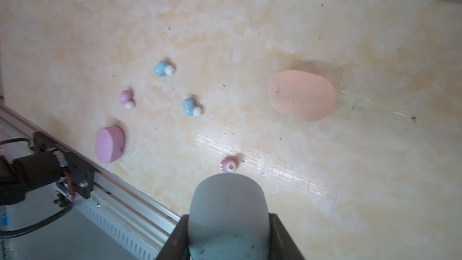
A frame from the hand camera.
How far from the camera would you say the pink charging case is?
roughly 0.281 m

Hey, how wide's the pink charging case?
roughly 0.047 m

